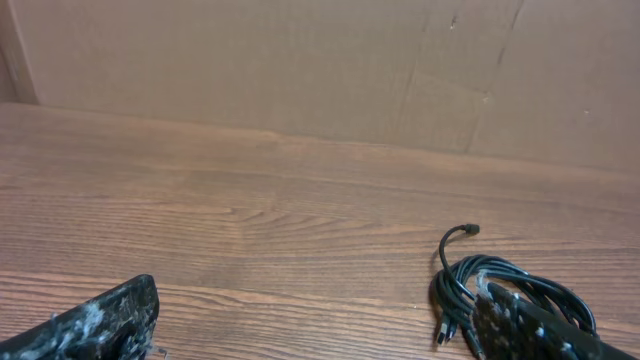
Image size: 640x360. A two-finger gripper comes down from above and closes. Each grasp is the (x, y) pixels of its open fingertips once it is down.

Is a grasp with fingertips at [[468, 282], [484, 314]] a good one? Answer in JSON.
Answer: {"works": false, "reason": "finger_hits_object"}

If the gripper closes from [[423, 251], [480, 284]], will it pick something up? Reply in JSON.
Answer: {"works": true}

